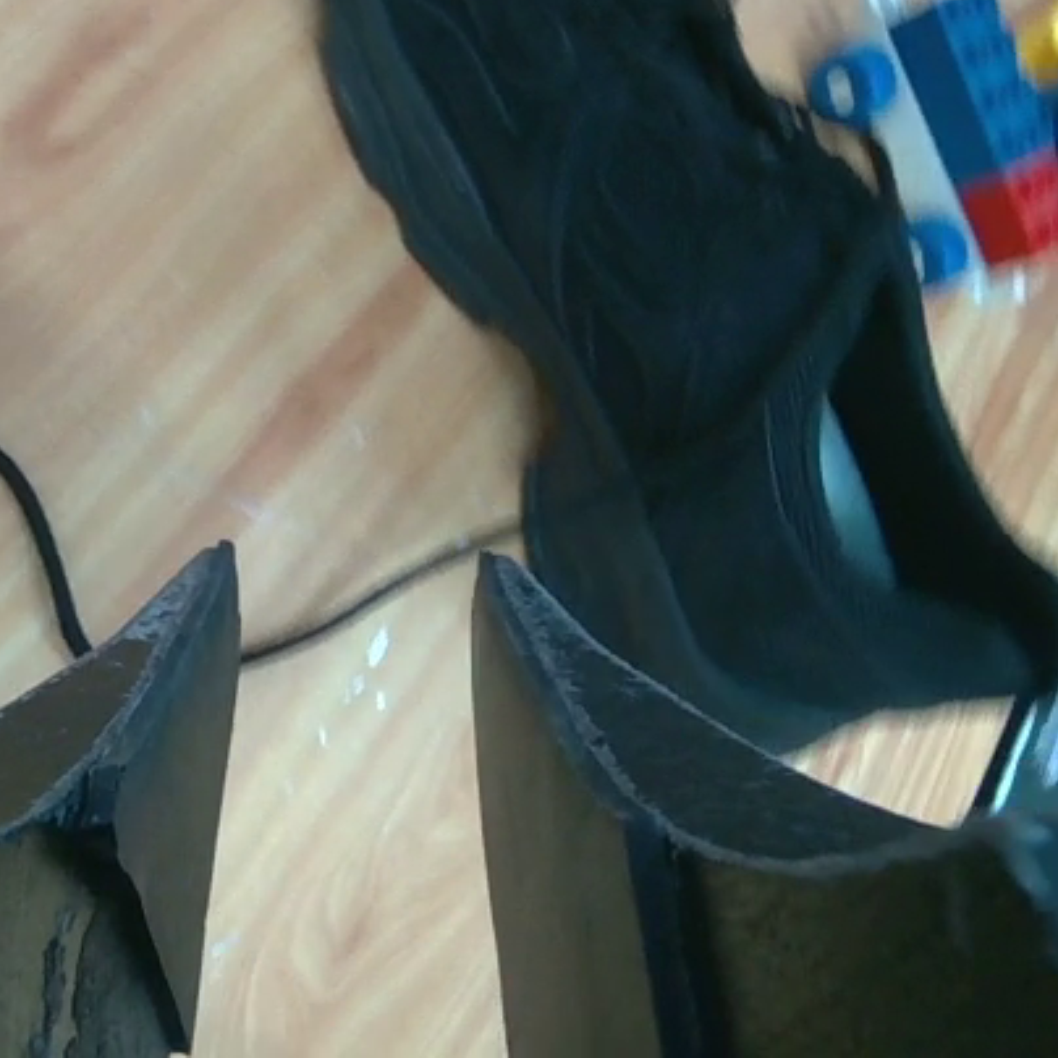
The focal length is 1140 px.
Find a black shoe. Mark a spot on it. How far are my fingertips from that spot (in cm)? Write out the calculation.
Where the fingertips would meet: at (356, 574), depth ≈ 14.9 cm
Black shoe: at (642, 226), depth ≈ 25.3 cm
Forward = object depth − fingertip depth = 25.3 − 14.9 = 10.4 cm
Right of the fingertips ≈ 6.3 cm
Down from the fingertips ≈ -6.5 cm
Total distance = √(forward² + right² + down²) = √(10.4² + 6.3² + (-6.5)²) = 13.8 cm
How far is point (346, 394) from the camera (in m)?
0.30
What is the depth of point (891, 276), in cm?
24.6
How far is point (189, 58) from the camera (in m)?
0.29
